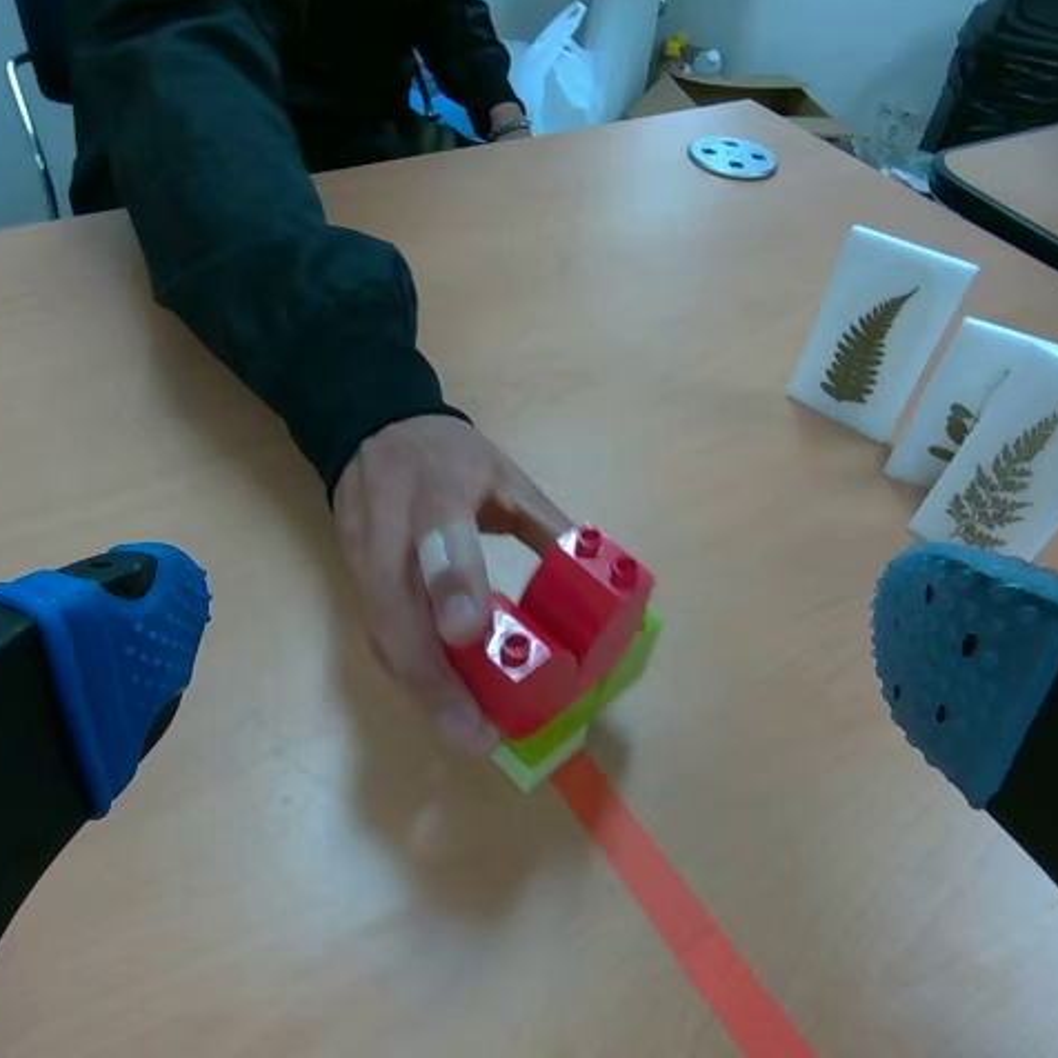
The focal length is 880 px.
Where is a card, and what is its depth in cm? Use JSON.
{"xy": [896, 292], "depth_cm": 45.2}
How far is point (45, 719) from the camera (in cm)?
8.6
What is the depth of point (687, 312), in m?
0.558
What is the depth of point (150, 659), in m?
0.100
